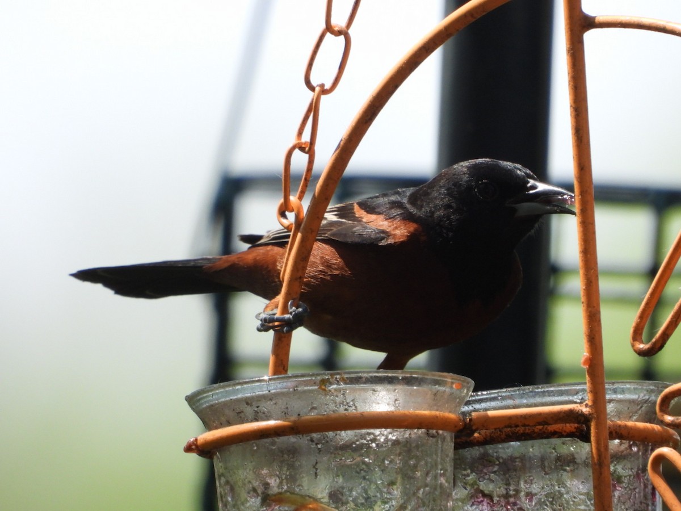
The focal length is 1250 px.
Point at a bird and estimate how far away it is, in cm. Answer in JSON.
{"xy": [385, 261], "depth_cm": 39.3}
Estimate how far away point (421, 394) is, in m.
0.249
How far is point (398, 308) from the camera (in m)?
0.390
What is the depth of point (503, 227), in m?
0.397
